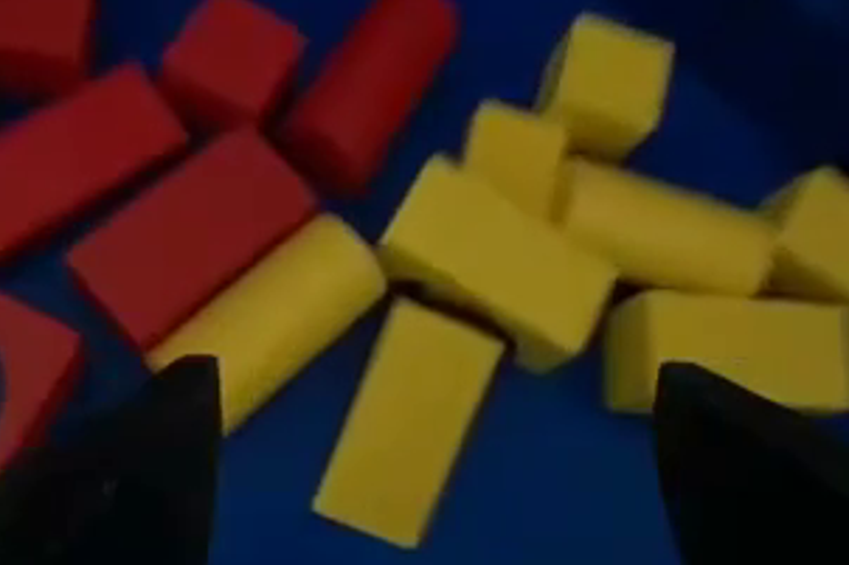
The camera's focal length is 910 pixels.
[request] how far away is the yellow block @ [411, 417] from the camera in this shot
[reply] 23.8 centimetres.
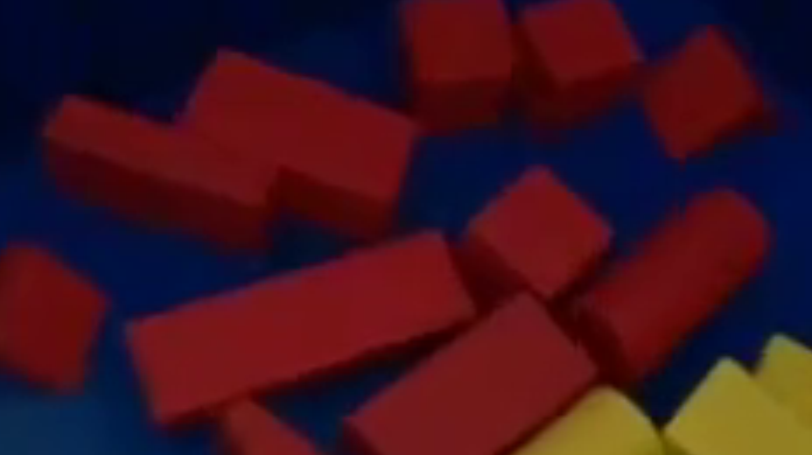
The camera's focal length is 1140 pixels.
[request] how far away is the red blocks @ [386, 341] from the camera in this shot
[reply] 30.1 centimetres.
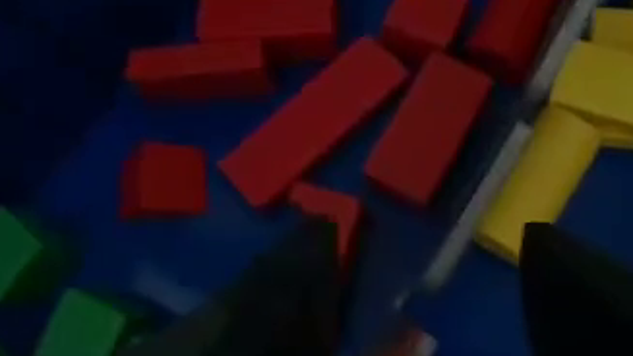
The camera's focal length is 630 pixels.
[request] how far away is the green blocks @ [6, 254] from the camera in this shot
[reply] 26.2 centimetres.
